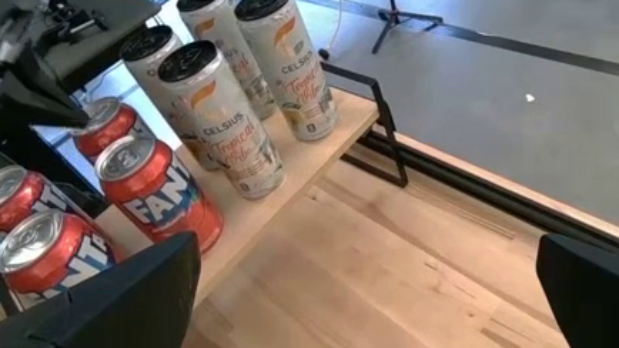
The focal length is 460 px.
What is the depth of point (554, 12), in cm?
217.0
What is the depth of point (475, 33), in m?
2.24
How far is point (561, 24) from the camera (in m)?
2.09
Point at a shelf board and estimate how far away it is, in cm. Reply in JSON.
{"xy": [250, 214], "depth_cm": 46.5}
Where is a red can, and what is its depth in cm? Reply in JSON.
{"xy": [149, 184], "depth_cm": 36.9}
